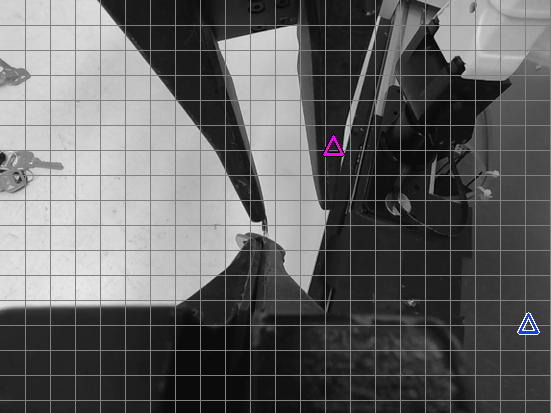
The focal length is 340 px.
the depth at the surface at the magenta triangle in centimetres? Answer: The depth is 11.7 cm.
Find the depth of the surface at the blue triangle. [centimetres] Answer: 34.0 cm, roughly.
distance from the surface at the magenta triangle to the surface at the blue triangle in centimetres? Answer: Approximately 35.5 cm.
